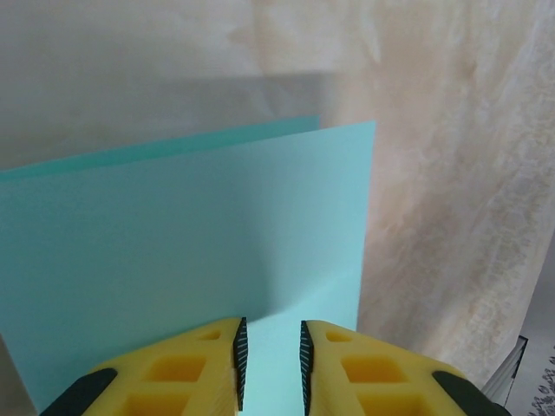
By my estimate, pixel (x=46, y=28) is 61 millimetres from the camera.
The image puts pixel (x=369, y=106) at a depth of 127 millimetres.
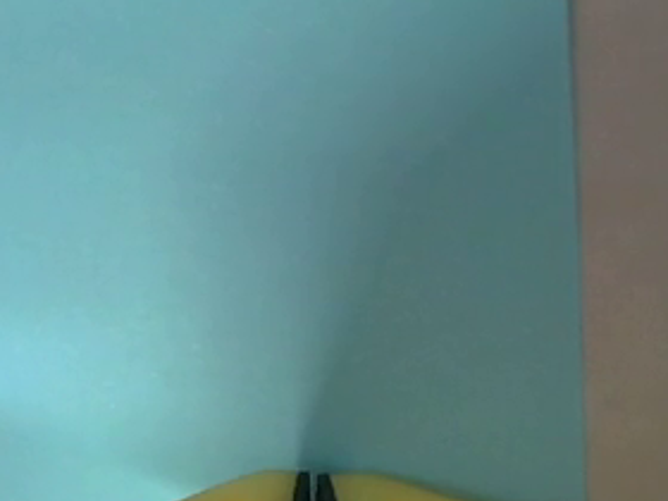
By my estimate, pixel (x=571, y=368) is 78 millimetres from the camera.
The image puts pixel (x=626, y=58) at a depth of 67 millimetres.
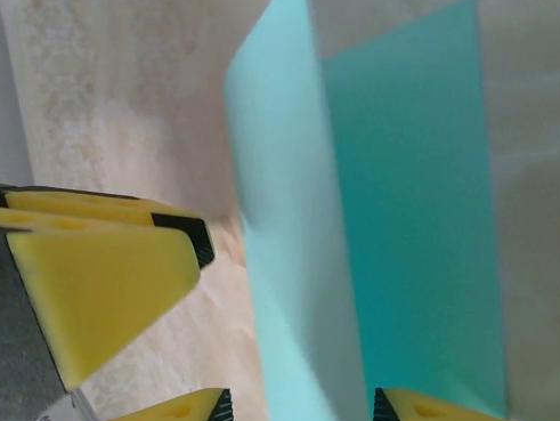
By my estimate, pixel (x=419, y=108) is 99 millimetres from the camera.
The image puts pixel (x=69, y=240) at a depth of 94 millimetres.
